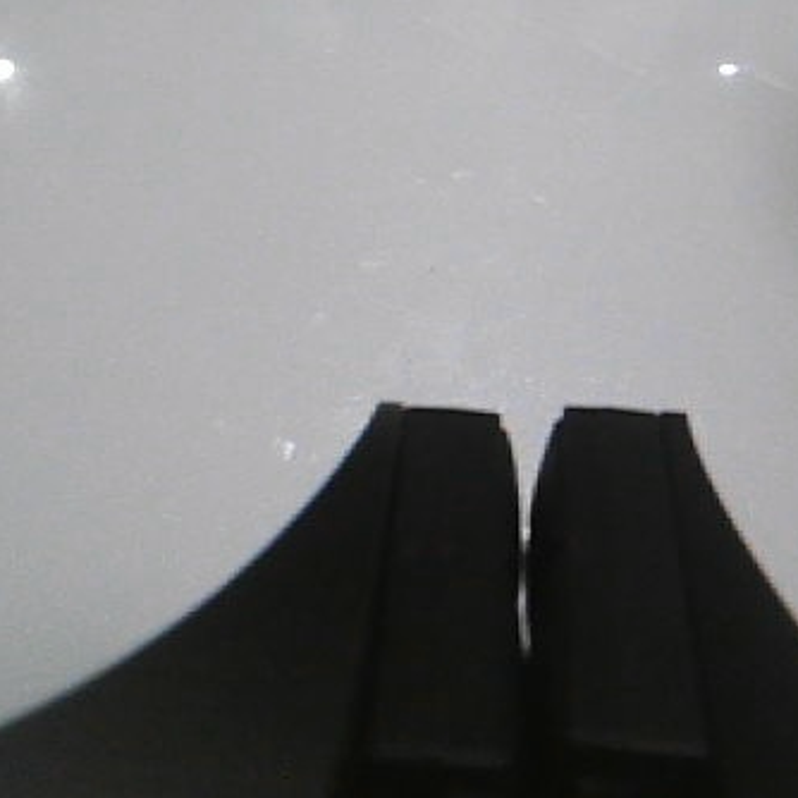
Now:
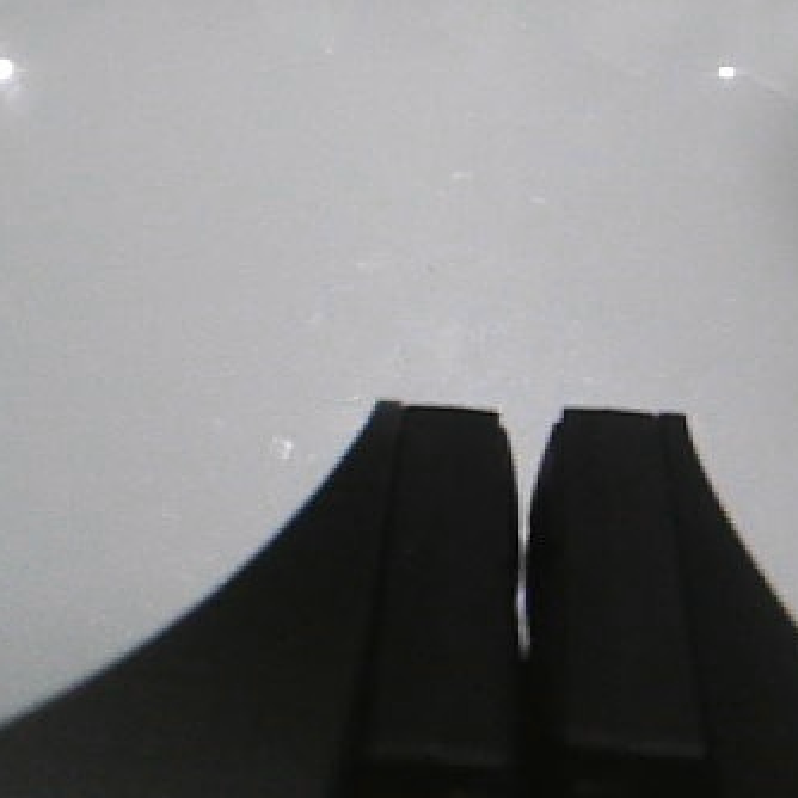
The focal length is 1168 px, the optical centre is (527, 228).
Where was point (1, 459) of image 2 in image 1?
[1, 461]
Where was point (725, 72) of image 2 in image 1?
[726, 70]
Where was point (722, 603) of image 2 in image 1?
on the gripper
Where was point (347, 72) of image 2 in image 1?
[347, 71]
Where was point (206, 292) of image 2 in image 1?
[207, 292]
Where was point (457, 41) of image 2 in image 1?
[458, 40]
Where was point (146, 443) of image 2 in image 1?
[147, 444]
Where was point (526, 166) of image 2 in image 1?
[527, 164]
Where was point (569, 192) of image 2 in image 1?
[571, 190]
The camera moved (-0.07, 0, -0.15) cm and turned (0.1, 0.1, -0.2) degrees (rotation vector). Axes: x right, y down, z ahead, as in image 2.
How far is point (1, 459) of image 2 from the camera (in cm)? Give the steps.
In image 1: (1, 461)
Lens distortion: small
Corrected for the turn = (1, 461) rotated by (-0.1, -0.1, 0.2) degrees = (-2, 461)
Shift in x = -2 - 1 = -3 px, too small to triangulate
Depth by eye ≈ 40.3 cm
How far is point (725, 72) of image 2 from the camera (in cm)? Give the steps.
In image 1: (726, 70)
Lens distortion: small
Corrected for the turn = (726, 70) rotated by (-0.1, -0.1, 0.2) degrees = (724, 73)
Shift in x = 724 - 725 = -1 px, too small to triangulate
Depth by eye ≈ 55.9 cm
